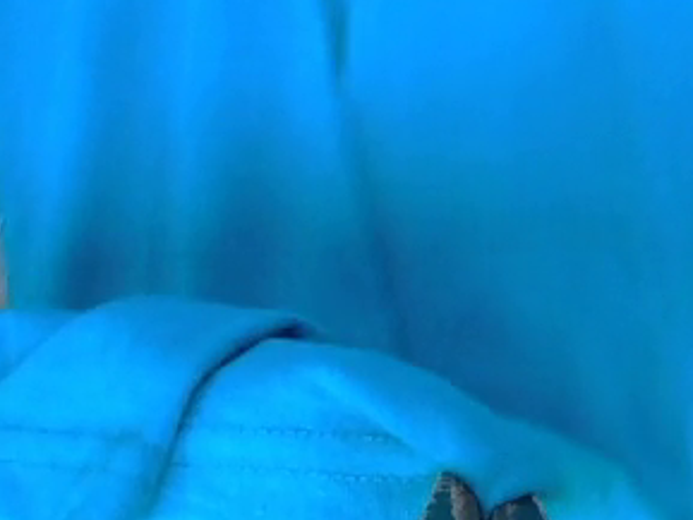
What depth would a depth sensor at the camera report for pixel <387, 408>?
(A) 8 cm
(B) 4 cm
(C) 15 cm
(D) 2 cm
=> C
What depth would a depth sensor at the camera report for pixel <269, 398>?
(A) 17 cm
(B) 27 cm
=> A
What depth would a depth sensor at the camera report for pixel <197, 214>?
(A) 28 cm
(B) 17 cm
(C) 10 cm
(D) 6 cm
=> A
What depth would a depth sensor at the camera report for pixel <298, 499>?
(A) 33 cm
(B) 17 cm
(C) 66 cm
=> B
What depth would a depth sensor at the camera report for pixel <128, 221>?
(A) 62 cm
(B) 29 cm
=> B
